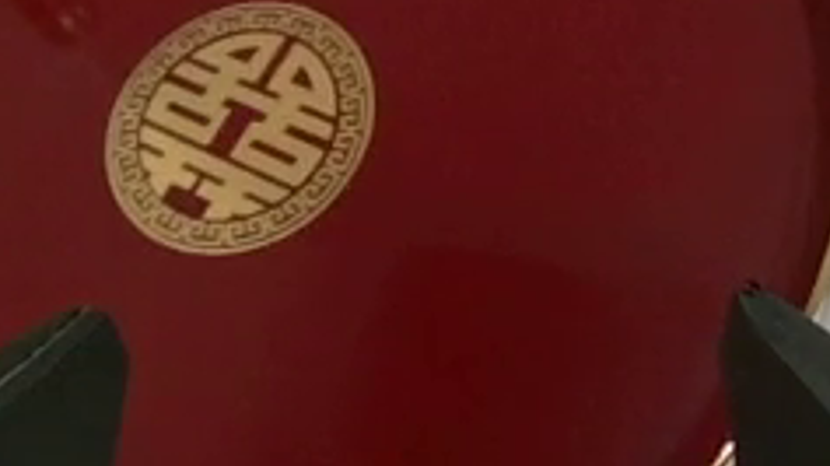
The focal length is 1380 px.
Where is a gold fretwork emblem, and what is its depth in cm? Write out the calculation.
Pixel: (243, 117)
Endpoints: (140, 227), (338, 29)
Span in the image = √((338 − 140)² + (227 − 29)²) = 280 px
Physical span ≈ 6.9 cm
Depth = focal length × physical span ÷ span in the image = 1380 × 6.9 ÷ 280 = 34.0 cm
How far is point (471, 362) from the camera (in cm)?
30.0
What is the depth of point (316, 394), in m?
0.305
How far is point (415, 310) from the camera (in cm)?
30.9
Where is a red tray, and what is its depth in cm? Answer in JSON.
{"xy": [344, 1], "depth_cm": 35.2}
